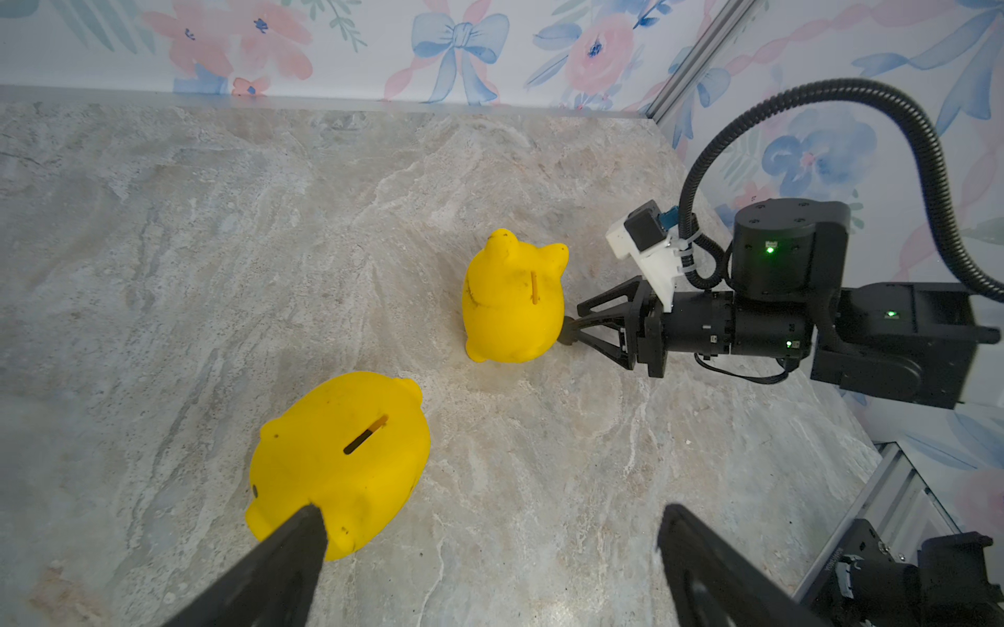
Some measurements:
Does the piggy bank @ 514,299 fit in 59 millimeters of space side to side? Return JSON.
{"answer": false}

